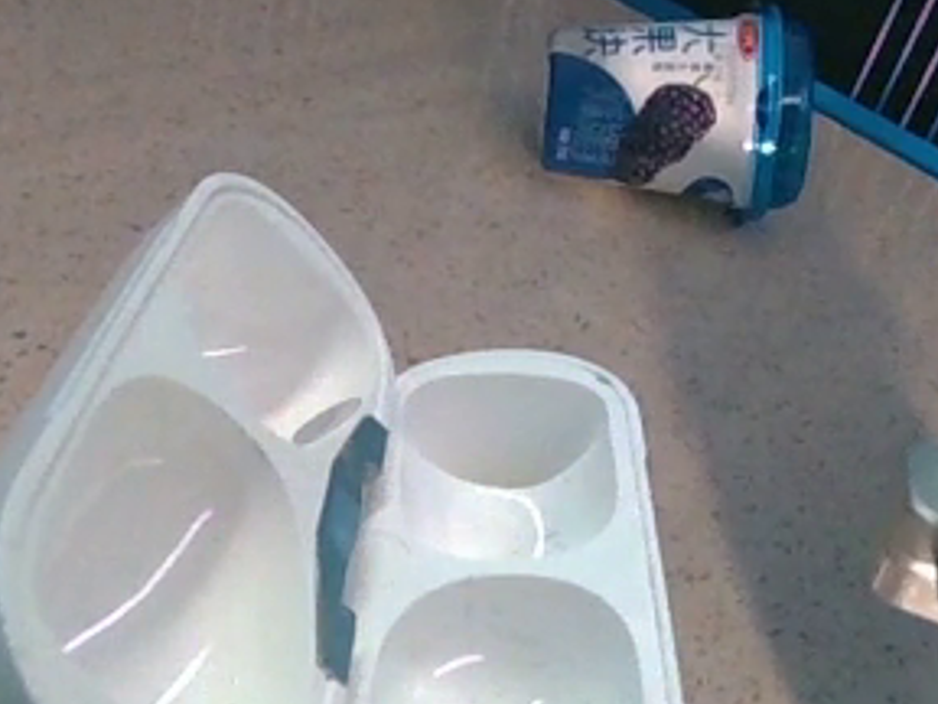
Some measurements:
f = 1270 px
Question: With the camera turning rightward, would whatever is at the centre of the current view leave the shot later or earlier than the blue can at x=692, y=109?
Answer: earlier

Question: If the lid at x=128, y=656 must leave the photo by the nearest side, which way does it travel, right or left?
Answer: left

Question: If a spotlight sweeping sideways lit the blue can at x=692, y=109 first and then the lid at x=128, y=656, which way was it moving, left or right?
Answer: left

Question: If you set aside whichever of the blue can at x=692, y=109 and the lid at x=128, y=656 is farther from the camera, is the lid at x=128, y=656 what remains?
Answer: yes

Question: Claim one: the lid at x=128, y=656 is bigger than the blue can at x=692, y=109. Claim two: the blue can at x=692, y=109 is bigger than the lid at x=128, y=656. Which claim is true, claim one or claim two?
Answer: claim two

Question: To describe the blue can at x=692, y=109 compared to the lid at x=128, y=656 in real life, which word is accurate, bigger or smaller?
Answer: bigger

